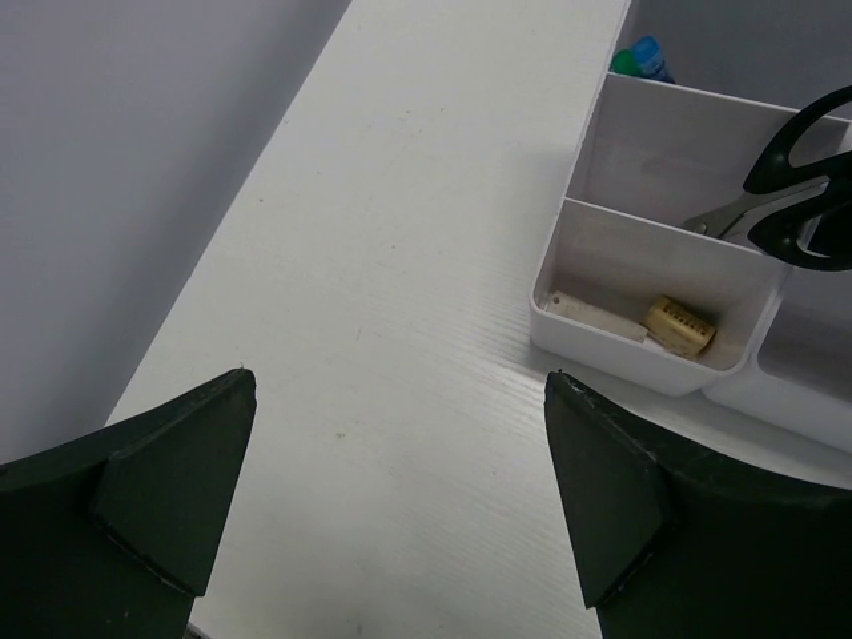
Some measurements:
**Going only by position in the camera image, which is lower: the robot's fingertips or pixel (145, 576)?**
Pixel (145, 576).

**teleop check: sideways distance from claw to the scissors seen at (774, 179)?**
Right 14.6cm.

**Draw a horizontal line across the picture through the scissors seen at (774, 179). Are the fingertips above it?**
Nope.

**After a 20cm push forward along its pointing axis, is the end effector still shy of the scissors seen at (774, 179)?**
Nope.

